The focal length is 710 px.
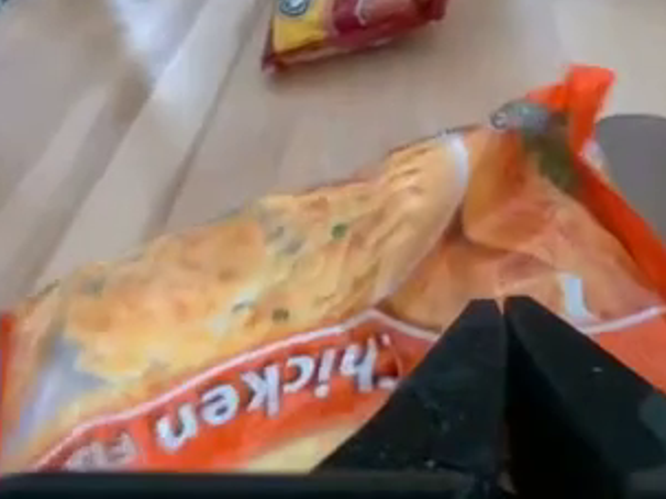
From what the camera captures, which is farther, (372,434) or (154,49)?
(154,49)

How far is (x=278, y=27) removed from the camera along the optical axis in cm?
40.4

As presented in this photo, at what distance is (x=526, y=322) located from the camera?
3.66 inches

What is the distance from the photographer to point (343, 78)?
39.0 centimetres

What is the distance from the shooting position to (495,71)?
0.361 metres

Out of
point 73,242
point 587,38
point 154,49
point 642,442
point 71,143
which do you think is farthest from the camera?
point 154,49

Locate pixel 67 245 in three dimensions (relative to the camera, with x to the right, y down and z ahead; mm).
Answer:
(-116, -3, 334)

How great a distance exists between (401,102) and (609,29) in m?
0.125

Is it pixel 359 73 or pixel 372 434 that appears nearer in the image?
pixel 372 434

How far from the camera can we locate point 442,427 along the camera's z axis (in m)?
0.066

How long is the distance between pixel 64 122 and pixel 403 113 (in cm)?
19.6

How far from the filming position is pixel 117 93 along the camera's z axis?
431 millimetres

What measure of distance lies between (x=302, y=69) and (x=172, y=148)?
8.7cm

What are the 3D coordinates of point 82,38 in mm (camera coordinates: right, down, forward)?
(-168, -144, 502)

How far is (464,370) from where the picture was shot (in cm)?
7.8

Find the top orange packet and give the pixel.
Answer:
(271, 300)

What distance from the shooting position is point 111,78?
0.447 meters
